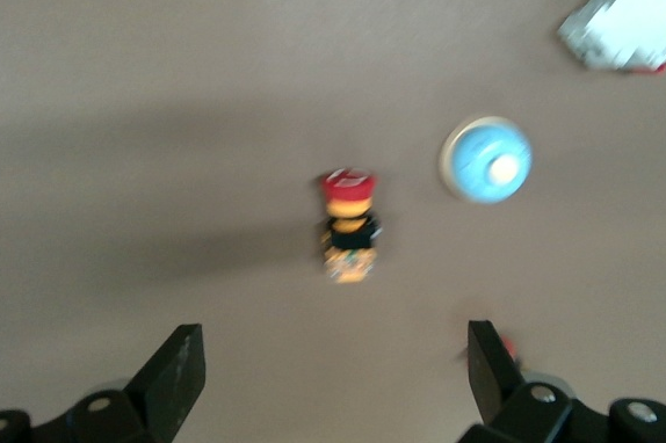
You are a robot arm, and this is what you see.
If the white breaker block located at (630, 8) were knocked straight sideways toward the closer of the photo's left and right edges, which edge would it head for, right or left?
Right.
If this picture were rotated 180 degrees, would the white breaker block located at (630, 8) end up to the right or left of the red-capped push button located at (348, 227)?
Left.
